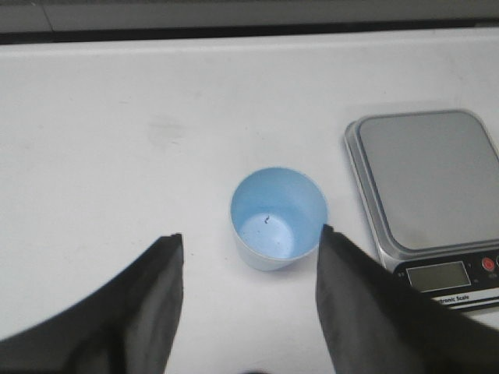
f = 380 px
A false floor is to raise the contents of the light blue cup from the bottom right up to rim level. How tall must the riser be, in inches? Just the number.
3.0
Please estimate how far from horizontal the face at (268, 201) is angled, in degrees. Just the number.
85
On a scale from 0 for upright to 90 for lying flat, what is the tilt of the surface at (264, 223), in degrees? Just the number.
85
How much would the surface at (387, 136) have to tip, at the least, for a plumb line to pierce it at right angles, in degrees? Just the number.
2
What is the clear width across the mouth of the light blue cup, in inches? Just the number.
2.8
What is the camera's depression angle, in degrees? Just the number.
65
